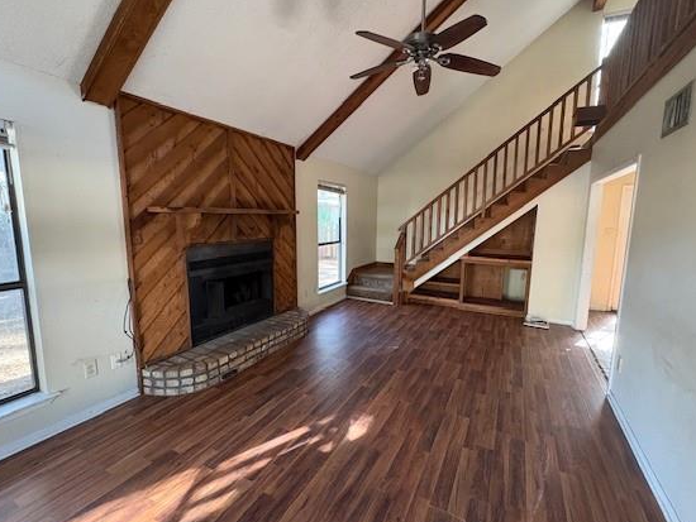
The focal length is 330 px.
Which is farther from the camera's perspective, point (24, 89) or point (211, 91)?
point (211, 91)

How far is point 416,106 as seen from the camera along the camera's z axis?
199 inches

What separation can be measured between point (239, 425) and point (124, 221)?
6.10 ft

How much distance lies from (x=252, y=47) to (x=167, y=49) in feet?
2.16

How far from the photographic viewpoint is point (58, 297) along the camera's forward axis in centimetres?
249

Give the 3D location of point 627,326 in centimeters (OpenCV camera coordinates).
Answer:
(226, 53, 253)

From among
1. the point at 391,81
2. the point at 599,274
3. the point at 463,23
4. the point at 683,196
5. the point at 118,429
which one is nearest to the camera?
the point at 683,196

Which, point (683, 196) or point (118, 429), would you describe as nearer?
point (683, 196)

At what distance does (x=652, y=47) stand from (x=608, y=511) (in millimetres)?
3065

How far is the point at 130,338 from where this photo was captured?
9.61 feet

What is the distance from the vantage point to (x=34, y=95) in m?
2.28

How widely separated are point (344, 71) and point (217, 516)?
3.94 metres

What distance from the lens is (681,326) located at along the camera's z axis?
1724mm

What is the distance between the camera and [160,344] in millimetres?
3163

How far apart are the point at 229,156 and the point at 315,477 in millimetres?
3144

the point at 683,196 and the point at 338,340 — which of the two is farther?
the point at 338,340

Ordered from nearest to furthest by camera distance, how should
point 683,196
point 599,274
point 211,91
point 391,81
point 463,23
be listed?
point 683,196 < point 463,23 < point 211,91 < point 391,81 < point 599,274

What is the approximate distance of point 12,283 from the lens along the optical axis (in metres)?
2.31

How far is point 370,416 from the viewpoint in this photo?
2.61m

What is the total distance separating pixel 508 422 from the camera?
2.47 m

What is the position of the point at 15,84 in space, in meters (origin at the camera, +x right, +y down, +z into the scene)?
(-2.06, -1.11, 2.20)

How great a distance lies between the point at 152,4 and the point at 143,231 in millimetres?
1668

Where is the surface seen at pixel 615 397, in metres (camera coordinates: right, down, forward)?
(2.22, 1.13, 2.61)
